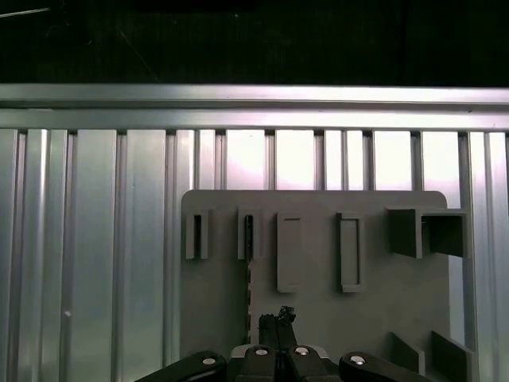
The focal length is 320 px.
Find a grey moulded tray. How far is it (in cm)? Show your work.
Position in the image: (355, 259)
Endpoints: (181, 283), (447, 286)
Size in pixels = sqrt((447 - 181)^2 + (286 - 283)^2) = 266 px
True size: about 20.6 cm
Depth = focal length * true size / size in pixels = 320 * 20.6 / 266 = 24.8 cm
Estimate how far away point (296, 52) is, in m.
1.040
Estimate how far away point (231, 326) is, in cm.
23.8
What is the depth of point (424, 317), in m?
0.240
